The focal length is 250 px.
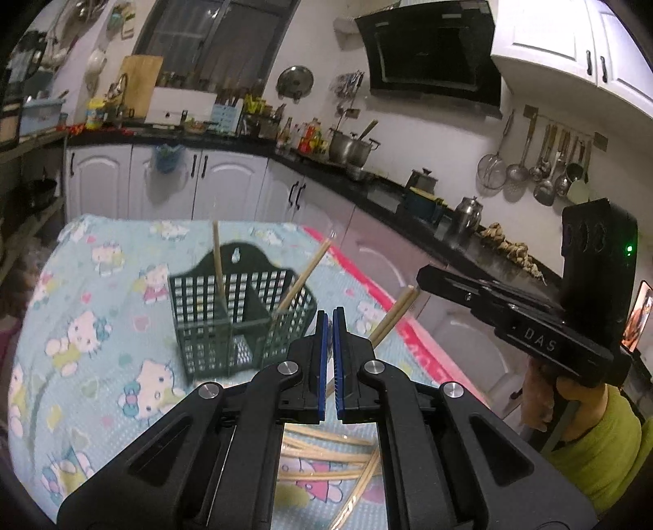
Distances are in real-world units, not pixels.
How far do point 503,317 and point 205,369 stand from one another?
1.009ft

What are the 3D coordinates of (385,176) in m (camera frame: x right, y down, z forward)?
(0.350, -0.496, 1.420)

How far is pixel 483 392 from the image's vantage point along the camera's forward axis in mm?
477

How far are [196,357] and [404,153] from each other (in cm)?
140.3

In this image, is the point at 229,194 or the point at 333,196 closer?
the point at 333,196

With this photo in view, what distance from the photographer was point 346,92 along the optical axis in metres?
1.617

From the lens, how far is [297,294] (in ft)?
1.109

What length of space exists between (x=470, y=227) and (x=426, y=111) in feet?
2.559

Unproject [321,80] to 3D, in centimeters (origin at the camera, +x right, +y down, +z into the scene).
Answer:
(-3.8, -149.6, 171.9)

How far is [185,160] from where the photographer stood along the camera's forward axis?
1.123m

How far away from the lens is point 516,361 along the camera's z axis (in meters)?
0.424

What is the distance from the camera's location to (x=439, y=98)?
1.065 m

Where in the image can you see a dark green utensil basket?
(241, 321)

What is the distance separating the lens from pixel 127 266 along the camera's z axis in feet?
1.266

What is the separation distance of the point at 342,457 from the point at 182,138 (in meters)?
1.465

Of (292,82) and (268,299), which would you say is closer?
(268,299)

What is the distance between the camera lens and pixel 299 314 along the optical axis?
0.306 meters

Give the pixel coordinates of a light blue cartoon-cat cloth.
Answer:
[94, 326]

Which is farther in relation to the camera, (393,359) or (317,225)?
(317,225)
